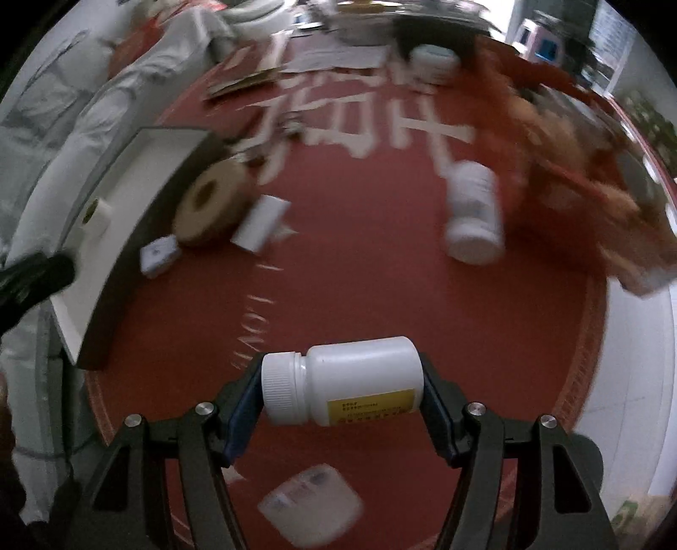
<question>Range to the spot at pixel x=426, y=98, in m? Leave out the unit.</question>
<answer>0.227</answer>
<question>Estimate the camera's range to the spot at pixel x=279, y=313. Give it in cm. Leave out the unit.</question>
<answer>16.8</answer>
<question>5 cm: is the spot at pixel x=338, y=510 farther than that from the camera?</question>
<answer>Yes</answer>
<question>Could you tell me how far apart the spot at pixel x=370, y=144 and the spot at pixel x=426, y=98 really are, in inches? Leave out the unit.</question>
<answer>4.6</answer>
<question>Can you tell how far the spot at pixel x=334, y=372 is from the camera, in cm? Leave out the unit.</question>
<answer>9.3</answer>
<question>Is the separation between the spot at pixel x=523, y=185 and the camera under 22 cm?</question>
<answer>Yes</answer>
